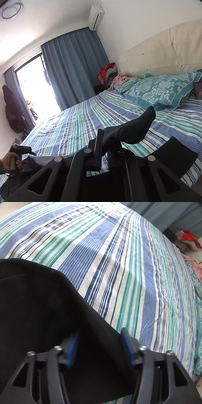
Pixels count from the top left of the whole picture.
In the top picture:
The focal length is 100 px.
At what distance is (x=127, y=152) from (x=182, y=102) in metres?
0.539

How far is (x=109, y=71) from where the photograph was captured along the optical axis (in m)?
2.251

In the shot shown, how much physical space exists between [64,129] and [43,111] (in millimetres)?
2822

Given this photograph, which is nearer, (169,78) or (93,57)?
(169,78)

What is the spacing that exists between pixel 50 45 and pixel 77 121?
2.462 meters

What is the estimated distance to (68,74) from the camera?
2362mm

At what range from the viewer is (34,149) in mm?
579

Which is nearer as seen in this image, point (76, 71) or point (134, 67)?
point (134, 67)

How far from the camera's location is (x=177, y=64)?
574mm

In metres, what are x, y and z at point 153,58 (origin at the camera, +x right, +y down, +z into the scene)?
(0.537, -0.451, 0.828)

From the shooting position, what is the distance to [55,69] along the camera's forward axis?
2.261 metres

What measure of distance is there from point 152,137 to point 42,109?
11.581 ft

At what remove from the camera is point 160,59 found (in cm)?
74.1

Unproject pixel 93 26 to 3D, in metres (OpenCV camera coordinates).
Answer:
(-0.208, -2.021, 1.980)

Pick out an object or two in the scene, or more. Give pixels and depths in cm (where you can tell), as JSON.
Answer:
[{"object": "pants", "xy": [133, 129], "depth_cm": 8.8}, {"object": "blue curtain", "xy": [71, 68], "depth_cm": 228.6}, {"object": "dark garment", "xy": [13, 113]}, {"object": "cream headboard", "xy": [172, 51], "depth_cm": 56.7}]

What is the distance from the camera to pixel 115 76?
2.401 m

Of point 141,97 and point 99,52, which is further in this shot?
point 99,52

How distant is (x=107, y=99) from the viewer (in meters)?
1.230
